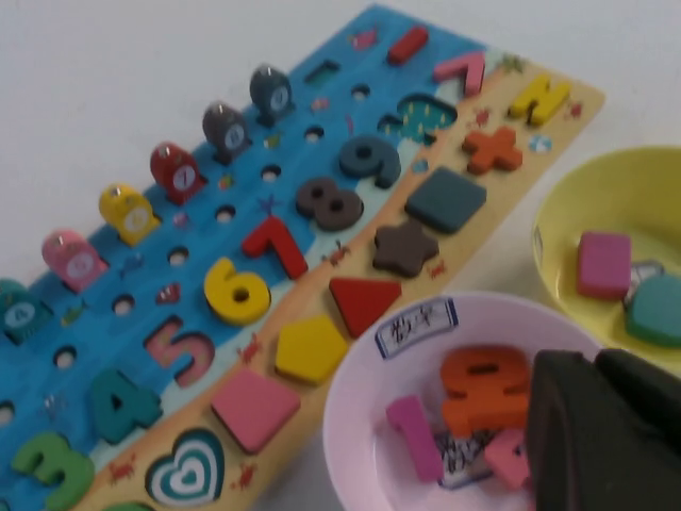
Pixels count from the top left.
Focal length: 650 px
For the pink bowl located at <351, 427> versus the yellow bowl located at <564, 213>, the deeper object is the yellow bowl.
